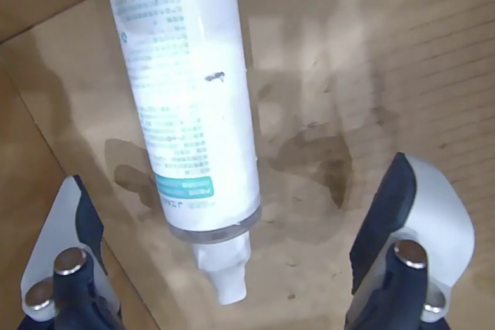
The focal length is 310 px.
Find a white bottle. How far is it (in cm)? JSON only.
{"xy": [180, 82], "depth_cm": 9.8}
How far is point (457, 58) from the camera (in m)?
0.120
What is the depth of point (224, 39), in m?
0.099
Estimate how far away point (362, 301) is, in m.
0.077
